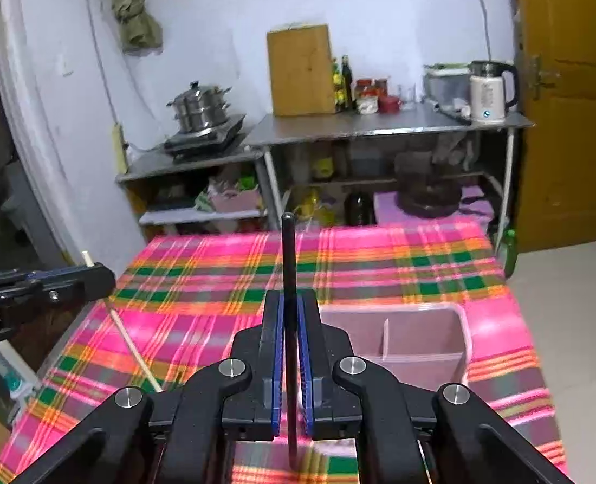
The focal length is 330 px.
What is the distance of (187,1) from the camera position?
1330 mm

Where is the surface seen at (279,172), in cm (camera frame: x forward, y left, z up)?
(145.1, 8.2, 30.8)

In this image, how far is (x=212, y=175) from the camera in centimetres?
147.8

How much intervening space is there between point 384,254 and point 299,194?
45.36 inches

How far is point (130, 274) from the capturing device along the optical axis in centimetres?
67.1

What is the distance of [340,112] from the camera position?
149.8 centimetres

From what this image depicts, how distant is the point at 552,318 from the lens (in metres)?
1.109

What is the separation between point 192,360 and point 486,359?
411 millimetres

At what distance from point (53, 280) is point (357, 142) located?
1534mm

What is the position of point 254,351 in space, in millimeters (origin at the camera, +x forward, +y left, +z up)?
(88, 12, -30)

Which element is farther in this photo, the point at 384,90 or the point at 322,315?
the point at 384,90

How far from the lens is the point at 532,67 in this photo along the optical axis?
97.1 cm

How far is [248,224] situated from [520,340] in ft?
4.435

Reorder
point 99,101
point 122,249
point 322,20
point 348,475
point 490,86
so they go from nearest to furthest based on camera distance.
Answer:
point 348,475 → point 490,86 → point 99,101 → point 322,20 → point 122,249

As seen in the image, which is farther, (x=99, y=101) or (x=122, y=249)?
(x=122, y=249)

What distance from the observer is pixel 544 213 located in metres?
1.319

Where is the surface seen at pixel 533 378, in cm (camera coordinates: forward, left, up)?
(31.7, -29.7, -17.7)

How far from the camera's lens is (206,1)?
4.357ft

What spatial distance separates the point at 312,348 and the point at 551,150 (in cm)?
161.6

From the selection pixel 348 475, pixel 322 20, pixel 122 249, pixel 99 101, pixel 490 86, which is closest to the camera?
pixel 348 475

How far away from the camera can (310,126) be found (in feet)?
4.469

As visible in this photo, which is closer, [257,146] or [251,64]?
[257,146]

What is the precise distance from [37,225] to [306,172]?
170.5 cm
